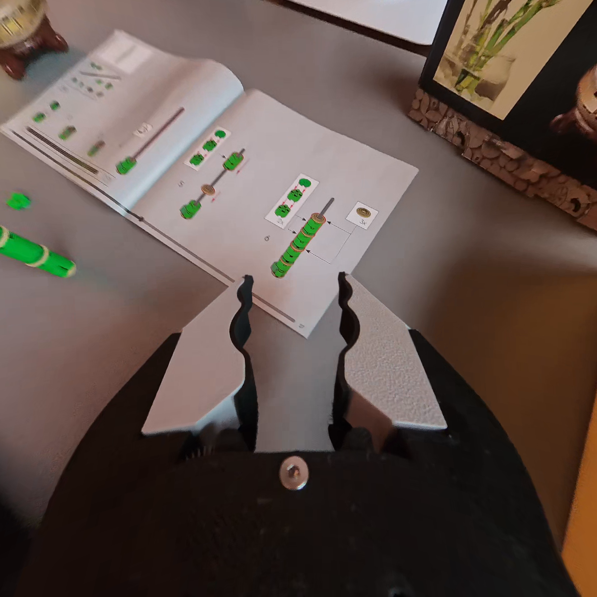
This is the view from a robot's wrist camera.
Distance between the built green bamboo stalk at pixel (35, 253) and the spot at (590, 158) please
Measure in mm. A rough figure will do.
Around 384 mm.
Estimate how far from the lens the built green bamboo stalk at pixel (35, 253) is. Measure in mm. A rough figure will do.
Around 180 mm.
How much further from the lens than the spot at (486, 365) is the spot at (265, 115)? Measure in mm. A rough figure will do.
Around 72 mm.
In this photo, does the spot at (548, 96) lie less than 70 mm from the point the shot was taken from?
No.
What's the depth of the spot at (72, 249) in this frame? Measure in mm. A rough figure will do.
Around 215 mm.
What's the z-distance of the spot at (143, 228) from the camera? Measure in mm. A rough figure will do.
Around 215 mm.
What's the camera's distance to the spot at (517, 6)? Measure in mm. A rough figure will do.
Around 143 mm.
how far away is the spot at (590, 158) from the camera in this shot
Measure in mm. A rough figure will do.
Around 163 mm.
